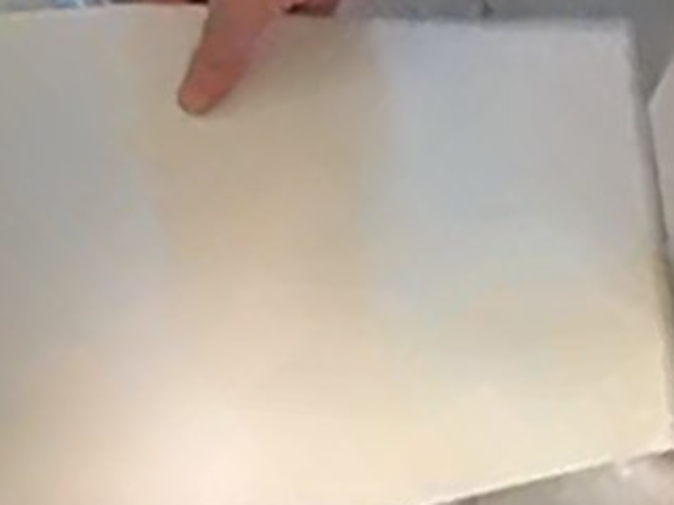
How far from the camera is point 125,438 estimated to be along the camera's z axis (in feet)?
1.469

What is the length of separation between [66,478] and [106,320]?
51 mm

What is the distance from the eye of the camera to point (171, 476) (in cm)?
44.8

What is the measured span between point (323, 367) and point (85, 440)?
80mm

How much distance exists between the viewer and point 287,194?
46.3 cm

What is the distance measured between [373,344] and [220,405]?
5.5cm

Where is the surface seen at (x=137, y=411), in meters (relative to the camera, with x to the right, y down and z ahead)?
(-0.064, 0.051, 0.449)

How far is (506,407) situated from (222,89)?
0.143 metres

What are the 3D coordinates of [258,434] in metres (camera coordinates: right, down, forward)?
(-0.026, 0.060, 0.455)

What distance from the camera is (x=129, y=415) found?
0.449 metres

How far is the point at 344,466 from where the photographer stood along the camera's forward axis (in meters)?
0.458

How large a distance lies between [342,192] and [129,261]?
2.94 inches

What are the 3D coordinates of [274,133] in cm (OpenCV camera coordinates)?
(-2.1, -4.0, 46.0)

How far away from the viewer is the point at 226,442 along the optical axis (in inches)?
17.85

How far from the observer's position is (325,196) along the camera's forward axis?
46.4 cm

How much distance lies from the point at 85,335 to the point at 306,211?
0.083 meters

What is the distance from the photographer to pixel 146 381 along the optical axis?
451 mm

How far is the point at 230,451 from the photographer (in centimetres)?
45.4
